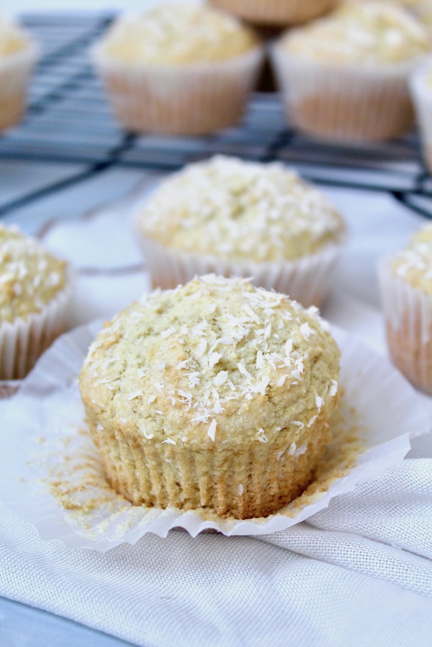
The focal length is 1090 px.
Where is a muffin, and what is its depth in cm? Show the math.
Pixel: (211, 398)
Edge pixels: (87, 412), (337, 383)
Apparent size = sqrt((337 - 87)**2 + (412 - 383)**2) = 252 px
Actual size ~ 7.0 cm
Distance from the camera = focal length * actual size / apparent size = 1090 * 7.0 / 252 = 30.3 cm
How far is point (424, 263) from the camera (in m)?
0.361
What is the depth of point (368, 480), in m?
0.302
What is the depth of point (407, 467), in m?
0.304
